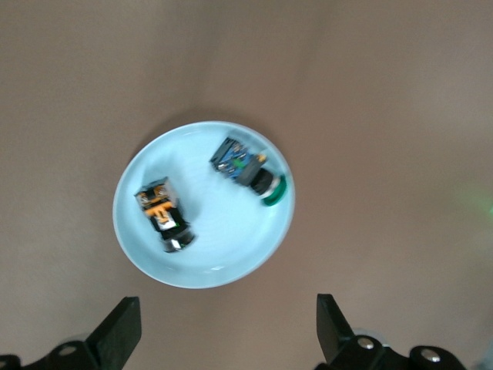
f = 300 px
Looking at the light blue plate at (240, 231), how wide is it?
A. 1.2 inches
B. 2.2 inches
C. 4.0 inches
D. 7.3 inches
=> D.
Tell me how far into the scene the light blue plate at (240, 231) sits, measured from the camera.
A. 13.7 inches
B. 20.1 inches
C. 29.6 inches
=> A.
